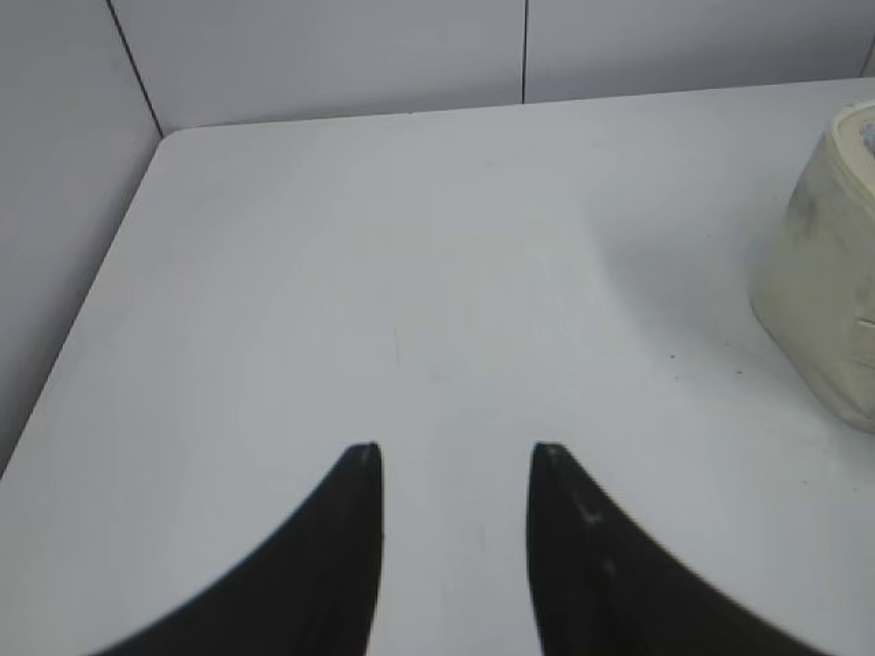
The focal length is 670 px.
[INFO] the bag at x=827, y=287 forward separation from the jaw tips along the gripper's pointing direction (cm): 26.0
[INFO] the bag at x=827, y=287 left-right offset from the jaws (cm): 21.3 to the right
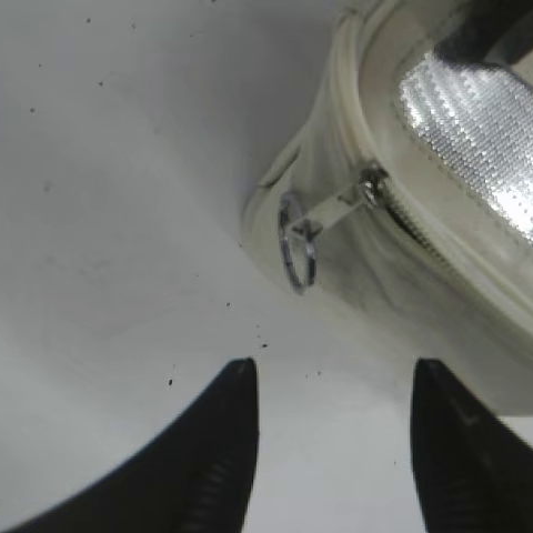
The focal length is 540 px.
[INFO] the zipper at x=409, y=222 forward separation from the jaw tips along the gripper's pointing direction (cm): 2.5
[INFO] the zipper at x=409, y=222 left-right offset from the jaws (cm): 1.8 to the right
